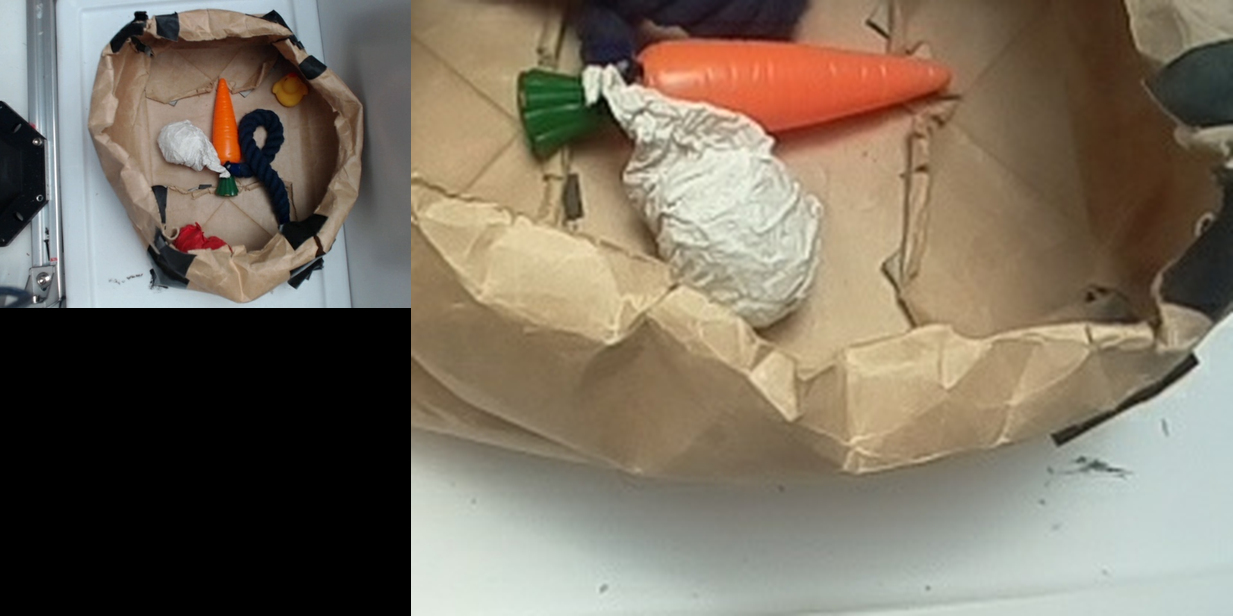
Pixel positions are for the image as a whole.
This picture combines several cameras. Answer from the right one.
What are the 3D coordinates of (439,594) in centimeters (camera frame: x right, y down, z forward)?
(-11.1, 8.4, 26.8)

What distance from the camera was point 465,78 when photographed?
295 mm

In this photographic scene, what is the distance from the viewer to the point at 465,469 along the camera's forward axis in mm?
278

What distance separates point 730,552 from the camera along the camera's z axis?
0.289 metres

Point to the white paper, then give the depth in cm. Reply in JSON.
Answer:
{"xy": [718, 213], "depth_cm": 25.9}

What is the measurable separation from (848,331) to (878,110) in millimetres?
72

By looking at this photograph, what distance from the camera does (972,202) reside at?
32.0 centimetres

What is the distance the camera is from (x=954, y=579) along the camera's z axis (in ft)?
0.988

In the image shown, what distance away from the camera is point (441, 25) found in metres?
0.297

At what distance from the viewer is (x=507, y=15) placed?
0.302m

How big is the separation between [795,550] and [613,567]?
0.055 m

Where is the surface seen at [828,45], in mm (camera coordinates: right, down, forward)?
(2, -82, 325)

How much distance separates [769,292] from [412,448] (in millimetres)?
117

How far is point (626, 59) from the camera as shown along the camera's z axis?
0.962ft

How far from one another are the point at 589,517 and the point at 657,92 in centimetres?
12.3
